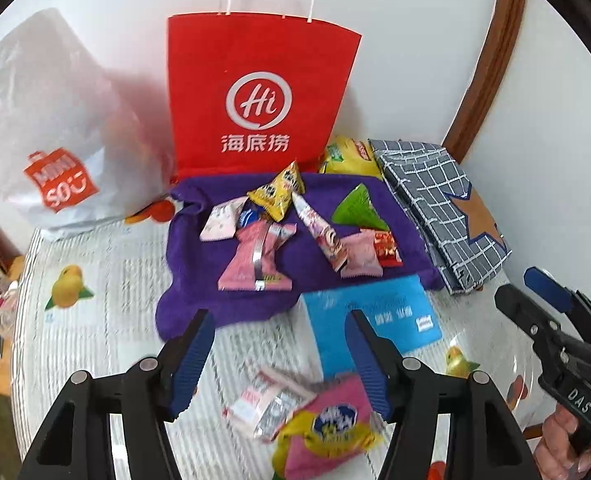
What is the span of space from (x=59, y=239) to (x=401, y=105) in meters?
0.716

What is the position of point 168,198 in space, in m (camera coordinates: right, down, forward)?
(-0.200, -0.068, 0.364)

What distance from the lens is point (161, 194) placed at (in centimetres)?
35.0

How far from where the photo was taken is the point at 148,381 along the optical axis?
60 mm

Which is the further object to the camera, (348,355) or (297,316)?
(297,316)

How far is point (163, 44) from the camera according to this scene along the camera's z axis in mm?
256

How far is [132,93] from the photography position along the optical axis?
29.5 cm

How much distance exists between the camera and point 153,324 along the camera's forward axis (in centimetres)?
24.2

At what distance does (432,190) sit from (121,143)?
546 millimetres

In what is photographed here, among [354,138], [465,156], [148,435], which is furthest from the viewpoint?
[465,156]

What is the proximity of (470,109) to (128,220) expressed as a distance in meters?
0.810

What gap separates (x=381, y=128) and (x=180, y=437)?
2.149 ft

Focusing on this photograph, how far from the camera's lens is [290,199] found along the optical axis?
1.179 feet

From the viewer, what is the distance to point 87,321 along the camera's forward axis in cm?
21.7

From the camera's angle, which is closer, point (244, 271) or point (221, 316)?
point (221, 316)

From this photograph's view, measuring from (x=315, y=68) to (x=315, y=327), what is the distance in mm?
298

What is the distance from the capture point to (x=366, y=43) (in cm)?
35.7

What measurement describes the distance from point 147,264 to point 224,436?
226 millimetres

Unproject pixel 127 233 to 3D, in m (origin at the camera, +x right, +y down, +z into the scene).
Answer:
(-0.236, -0.011, 0.302)

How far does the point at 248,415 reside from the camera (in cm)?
19.4

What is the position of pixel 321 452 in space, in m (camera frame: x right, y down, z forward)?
(0.025, 0.175, 0.155)

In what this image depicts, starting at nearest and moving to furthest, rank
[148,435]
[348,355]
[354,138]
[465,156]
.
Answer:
[148,435]
[348,355]
[354,138]
[465,156]

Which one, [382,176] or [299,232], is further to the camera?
[382,176]
